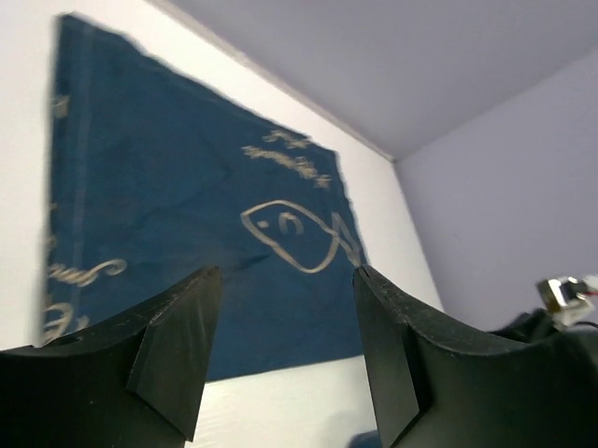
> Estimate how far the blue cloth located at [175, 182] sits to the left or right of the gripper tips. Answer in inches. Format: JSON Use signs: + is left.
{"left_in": 4.8}
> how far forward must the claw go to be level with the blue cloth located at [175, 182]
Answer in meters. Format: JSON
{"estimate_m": 0.189}
